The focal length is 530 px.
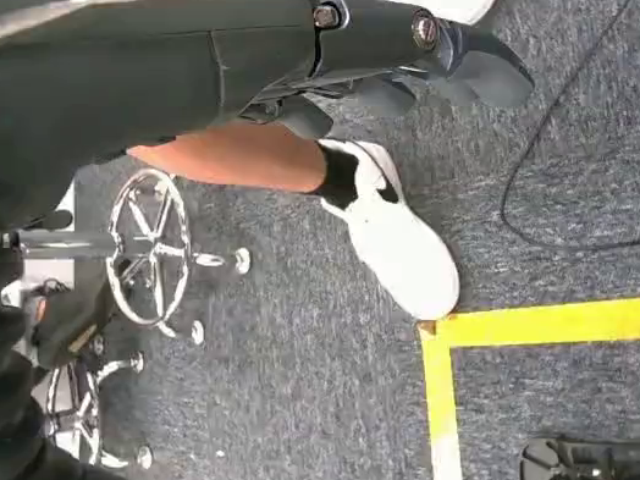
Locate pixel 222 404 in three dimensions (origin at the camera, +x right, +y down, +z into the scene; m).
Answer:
(-0.186, 0.321, 1.062)

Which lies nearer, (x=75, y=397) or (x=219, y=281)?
(x=219, y=281)

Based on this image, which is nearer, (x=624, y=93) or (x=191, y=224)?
(x=624, y=93)

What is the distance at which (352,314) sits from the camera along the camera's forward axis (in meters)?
0.819

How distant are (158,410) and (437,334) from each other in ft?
2.559

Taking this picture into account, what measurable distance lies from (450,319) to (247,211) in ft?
1.491

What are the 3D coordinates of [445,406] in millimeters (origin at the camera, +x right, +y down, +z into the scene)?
(168, 222, 700)

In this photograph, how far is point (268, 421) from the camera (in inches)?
38.20

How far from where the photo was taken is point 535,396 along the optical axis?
23.99 inches

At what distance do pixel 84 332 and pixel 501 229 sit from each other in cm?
111.6

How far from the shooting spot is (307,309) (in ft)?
2.923

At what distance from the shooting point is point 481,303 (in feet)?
2.146

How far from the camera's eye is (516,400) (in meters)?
0.627

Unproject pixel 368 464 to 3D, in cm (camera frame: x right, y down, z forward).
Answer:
(7.5, 34.1, 80.7)

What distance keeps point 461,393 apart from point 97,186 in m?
1.196

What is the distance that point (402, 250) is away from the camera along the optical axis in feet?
2.256

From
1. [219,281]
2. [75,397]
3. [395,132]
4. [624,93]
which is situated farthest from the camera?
[75,397]

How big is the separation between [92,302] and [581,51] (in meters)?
1.217

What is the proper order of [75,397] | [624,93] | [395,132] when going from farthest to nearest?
[75,397] > [395,132] > [624,93]

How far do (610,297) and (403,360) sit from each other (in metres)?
0.302

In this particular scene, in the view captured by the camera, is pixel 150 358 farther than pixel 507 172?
Yes

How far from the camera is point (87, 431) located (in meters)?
1.447

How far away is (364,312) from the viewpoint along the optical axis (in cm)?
80.3
